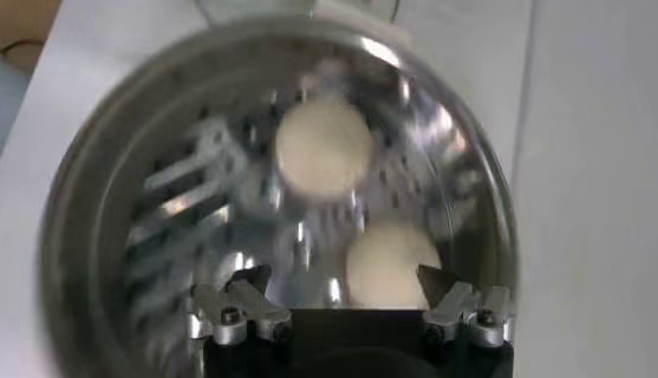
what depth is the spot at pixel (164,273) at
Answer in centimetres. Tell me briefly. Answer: From the viewpoint of this photo, the spot at pixel (164,273) is 27.1 centimetres away.
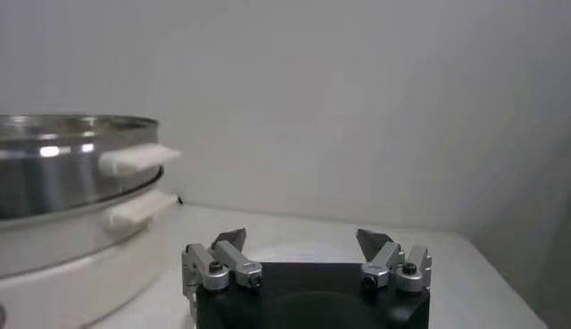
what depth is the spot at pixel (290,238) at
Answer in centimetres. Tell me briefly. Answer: From the viewpoint of this photo, the spot at pixel (290,238) is 55.5 centimetres away.
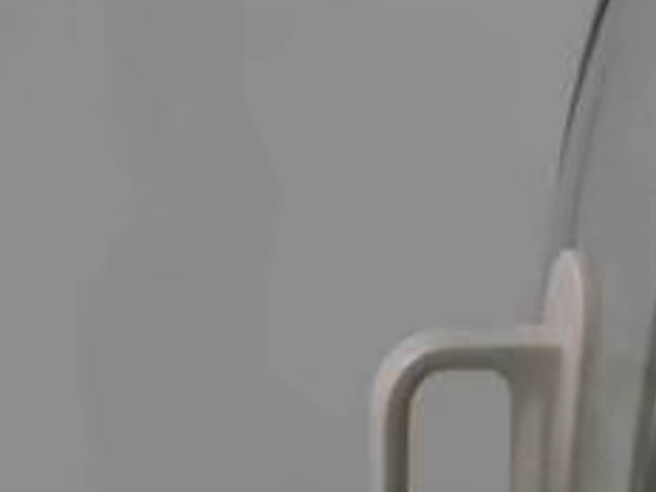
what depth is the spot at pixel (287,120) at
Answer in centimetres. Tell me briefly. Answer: From the viewpoint of this photo, the spot at pixel (287,120) is 53.0 centimetres away.
